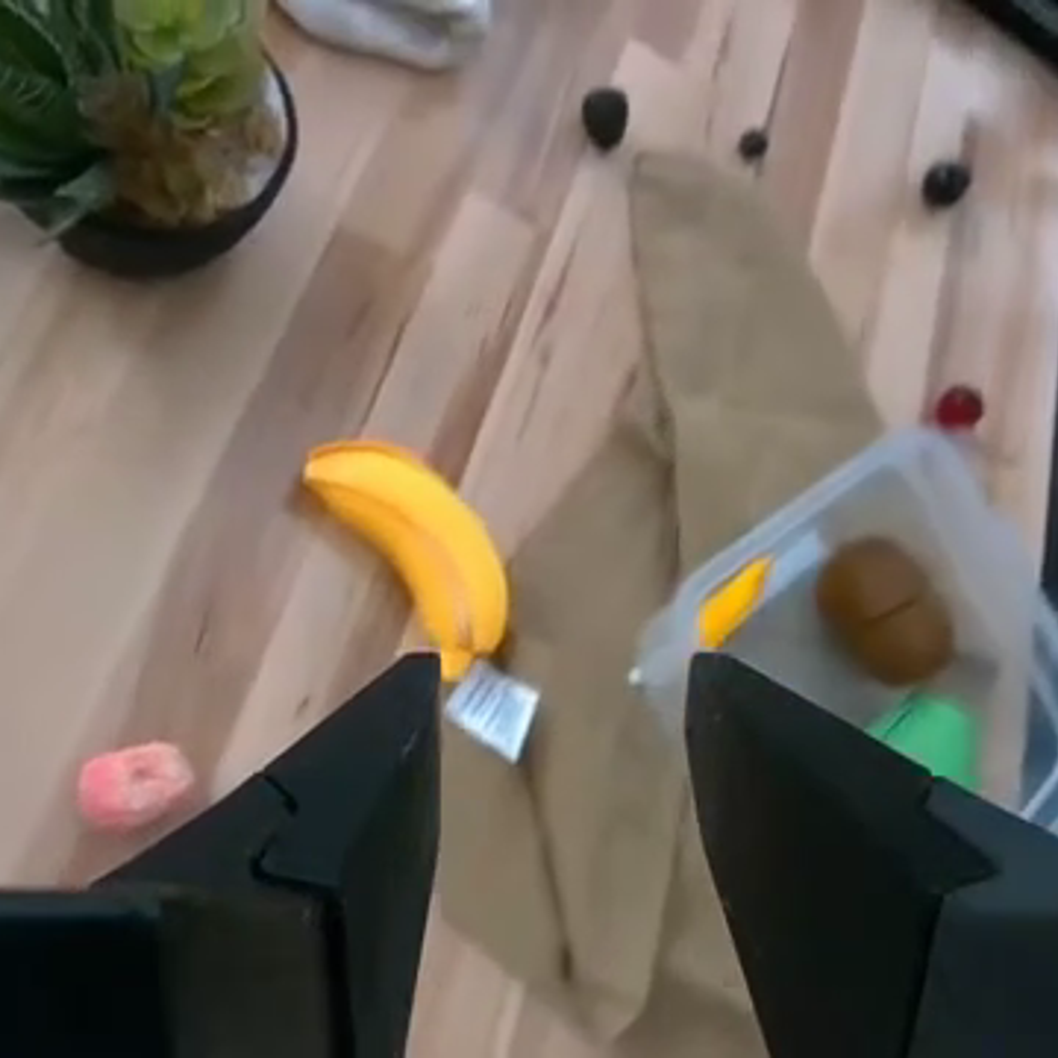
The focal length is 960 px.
> After mirroring the image horizontally, which of the two has the smaller x coordinate, the small pink fruit at (130,780) or the brown kiwi?
(A) the brown kiwi (B) the small pink fruit
(A) the brown kiwi
> Listing the brown kiwi and the small pink fruit at (130,780) by position from left to right, someone accidentally reversed the order. Which ended up last, the small pink fruit at (130,780) or the brown kiwi?
(A) the small pink fruit (B) the brown kiwi
(A) the small pink fruit
> If one were laid flat on top of the other, which could end up completely hidden from above, the brown kiwi or the small pink fruit at (130,780)?
(A) the small pink fruit (B) the brown kiwi
(A) the small pink fruit
> Held up at the same distance, which would hide a larger area of the wall behind it, the brown kiwi or the small pink fruit at (130,780)?
(A) the brown kiwi (B) the small pink fruit
(A) the brown kiwi
